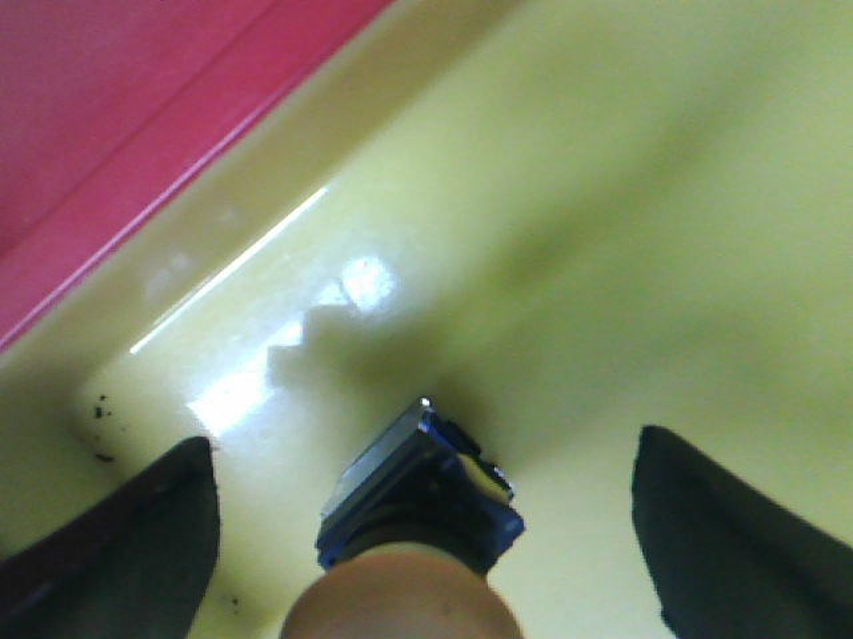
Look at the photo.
Query: Which side of centre, left or right, is the only one the part of the red tray at column 121, row 120 is present in?
a: left
b: right
Result: a
Query: When the red tray at column 121, row 120 is dragged toward the photo's centre, which side of it trails, left or right?
a: left
b: right
Result: a
